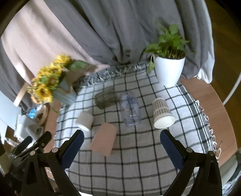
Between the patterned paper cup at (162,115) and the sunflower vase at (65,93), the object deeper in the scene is the sunflower vase.
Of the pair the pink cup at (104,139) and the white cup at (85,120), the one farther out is the white cup.
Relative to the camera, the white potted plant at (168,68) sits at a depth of 30 cm.
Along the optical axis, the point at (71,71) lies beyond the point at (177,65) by 20 cm.
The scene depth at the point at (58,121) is 45 cm.
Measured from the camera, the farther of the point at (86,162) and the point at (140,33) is the point at (140,33).
